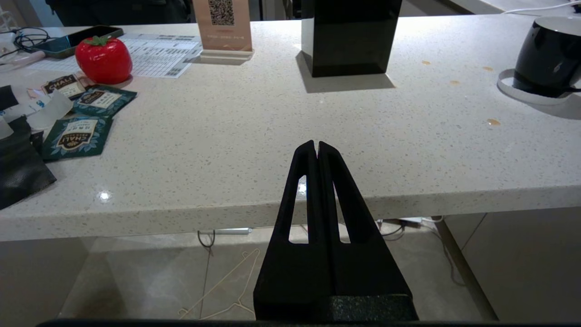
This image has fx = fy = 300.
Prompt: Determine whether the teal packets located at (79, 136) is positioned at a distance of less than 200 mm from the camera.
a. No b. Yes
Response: a. No

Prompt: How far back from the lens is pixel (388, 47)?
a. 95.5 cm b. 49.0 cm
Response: b. 49.0 cm

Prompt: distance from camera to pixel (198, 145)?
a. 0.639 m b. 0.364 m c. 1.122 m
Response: b. 0.364 m

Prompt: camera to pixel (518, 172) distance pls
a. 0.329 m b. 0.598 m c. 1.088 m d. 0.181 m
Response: a. 0.329 m

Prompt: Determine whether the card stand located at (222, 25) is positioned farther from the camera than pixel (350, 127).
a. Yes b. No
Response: a. Yes

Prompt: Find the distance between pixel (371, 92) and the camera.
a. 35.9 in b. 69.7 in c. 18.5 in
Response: c. 18.5 in

